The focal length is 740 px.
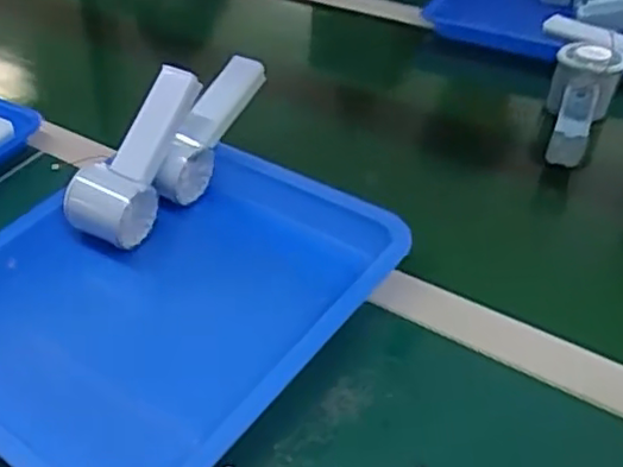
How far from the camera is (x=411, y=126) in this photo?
3.182ft

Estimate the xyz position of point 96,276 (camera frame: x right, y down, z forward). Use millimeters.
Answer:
(-173, 34, 578)

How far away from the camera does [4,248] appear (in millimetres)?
557

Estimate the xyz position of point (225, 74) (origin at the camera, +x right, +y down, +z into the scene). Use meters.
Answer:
(-0.077, -0.139, 0.648)

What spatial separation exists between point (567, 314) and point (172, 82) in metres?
0.417

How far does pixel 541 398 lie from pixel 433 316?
8.8cm

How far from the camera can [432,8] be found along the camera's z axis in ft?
3.033

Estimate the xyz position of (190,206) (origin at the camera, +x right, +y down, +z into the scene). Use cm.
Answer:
(-10.4, -2.4, 62.8)

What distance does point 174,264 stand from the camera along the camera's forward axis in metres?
0.602

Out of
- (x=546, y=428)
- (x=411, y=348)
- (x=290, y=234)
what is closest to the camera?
(x=546, y=428)

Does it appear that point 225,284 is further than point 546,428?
Yes

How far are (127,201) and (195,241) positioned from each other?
0.080m

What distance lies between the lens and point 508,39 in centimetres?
90.1

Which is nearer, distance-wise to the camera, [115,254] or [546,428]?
[546,428]

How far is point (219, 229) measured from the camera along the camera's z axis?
2.044 ft

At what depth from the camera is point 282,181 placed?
619 mm

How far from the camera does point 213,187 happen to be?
0.638 m

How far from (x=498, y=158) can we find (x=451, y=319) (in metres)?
0.357

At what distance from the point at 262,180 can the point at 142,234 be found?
11.4 cm

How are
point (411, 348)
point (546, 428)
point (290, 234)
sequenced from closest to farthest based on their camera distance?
point (546, 428), point (411, 348), point (290, 234)

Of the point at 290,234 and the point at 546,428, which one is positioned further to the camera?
the point at 290,234

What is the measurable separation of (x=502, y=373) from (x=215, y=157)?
0.912ft

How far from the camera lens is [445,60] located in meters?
0.941
